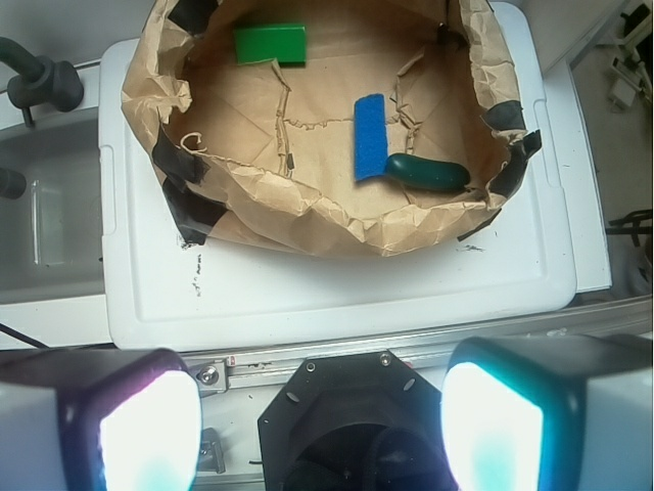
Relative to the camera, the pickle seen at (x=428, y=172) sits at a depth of 271 mm.
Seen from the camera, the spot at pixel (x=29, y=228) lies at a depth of 334 mm.
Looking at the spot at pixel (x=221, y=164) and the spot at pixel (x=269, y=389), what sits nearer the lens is the spot at pixel (x=221, y=164).
